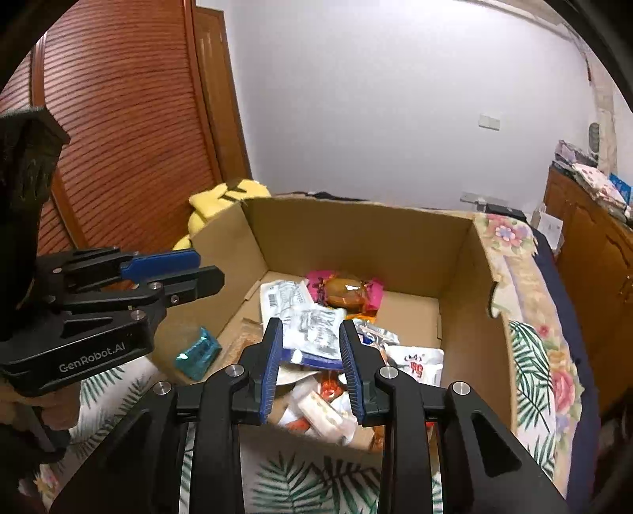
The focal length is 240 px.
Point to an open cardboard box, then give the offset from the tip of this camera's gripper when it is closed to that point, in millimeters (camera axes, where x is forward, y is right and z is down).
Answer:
(356,237), offset (166, 56, -67)

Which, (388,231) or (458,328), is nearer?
(458,328)

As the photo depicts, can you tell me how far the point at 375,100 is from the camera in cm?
138.3

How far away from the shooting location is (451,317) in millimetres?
230

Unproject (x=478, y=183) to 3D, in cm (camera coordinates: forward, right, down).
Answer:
(144.8, 127.1, -59.7)

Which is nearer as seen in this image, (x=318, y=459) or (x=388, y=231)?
(x=318, y=459)

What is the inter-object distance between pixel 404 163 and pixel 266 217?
163.4 cm

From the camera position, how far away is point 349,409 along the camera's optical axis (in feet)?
0.629

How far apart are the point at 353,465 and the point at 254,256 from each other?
300 millimetres

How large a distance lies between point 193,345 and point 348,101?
178.4cm

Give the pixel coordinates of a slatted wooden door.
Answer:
(119,119)

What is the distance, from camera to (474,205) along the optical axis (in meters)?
1.567

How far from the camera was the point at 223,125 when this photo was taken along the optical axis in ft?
5.273

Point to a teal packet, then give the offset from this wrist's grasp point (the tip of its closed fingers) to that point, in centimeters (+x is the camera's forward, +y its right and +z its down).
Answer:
(198, 352), offset (11.2, -12.7, 6.5)

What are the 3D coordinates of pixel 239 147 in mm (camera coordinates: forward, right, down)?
(1862, -605, -982)

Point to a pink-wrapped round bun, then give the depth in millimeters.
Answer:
(344, 291), 294 millimeters

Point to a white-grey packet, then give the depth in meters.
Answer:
(313, 328), 0.243 meters

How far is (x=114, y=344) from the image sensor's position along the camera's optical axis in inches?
2.73

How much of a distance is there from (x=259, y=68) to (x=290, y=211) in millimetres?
1911

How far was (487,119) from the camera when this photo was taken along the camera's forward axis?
1126mm

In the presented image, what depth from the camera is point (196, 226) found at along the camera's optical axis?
2.794 ft

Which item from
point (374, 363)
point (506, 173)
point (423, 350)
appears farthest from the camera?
point (506, 173)
